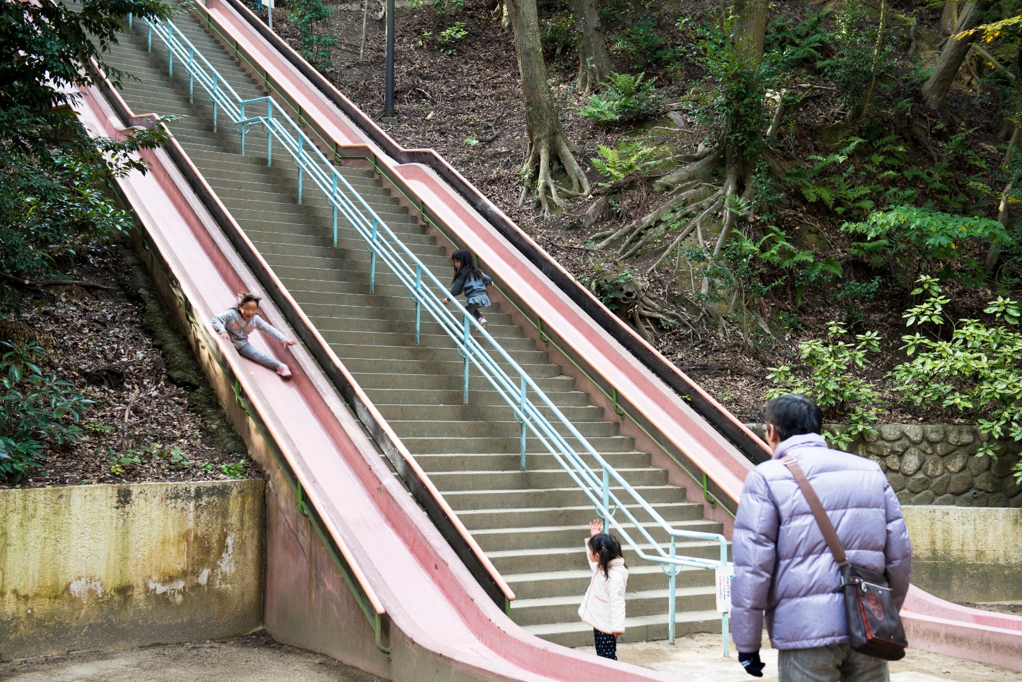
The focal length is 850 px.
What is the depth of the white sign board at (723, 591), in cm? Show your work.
Edges: (724, 566), (724, 612)
True span ≈ 30.2 cm
Span in pixels = 612 - 566 = 46 px
Distance = focal length · true span / span in pixels = 850 · 30.2 / 46 = 558.0 cm
